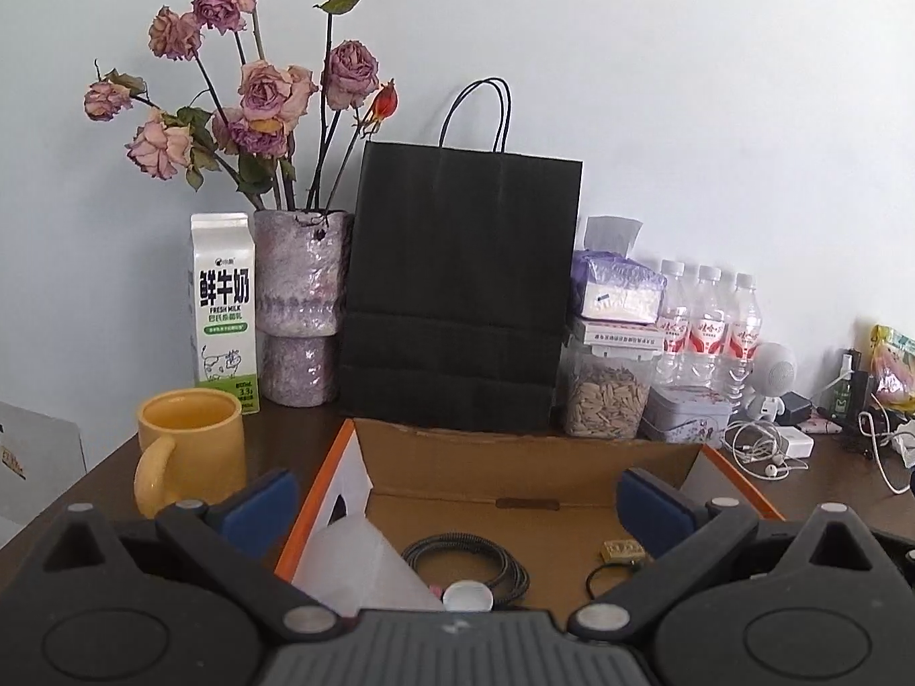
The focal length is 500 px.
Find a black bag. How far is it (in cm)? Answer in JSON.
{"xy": [461, 283], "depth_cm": 56.4}
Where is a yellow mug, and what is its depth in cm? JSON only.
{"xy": [193, 446], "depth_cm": 34.4}
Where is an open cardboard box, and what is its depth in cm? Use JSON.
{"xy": [515, 473], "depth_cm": 42.8}
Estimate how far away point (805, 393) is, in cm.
71.0
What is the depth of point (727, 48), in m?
0.573
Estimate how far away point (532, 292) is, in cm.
55.7
